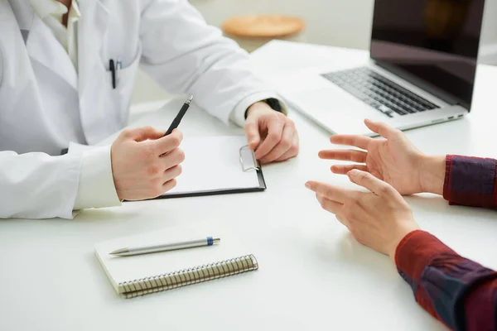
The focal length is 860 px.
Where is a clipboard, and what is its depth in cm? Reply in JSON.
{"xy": [241, 165], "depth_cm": 126.7}
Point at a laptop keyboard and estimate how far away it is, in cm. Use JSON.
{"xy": [379, 92], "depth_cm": 151.2}
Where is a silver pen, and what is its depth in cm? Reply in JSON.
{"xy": [165, 247], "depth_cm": 105.8}
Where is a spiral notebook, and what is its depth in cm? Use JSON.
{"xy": [172, 261], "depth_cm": 103.9}
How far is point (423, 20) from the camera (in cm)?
151.4
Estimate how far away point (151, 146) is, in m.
1.153
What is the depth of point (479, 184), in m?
1.154
